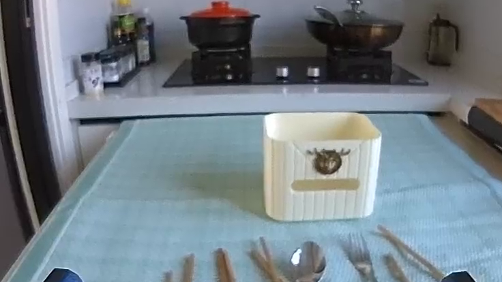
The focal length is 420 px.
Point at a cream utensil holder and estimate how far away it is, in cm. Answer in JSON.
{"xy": [320, 159], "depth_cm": 56.1}
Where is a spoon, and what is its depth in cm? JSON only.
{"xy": [309, 261], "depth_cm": 48.1}
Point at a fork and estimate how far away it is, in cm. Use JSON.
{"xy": [355, 248], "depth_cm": 53.3}
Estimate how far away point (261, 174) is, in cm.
74.8
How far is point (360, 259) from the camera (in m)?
0.510
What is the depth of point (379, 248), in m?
0.534
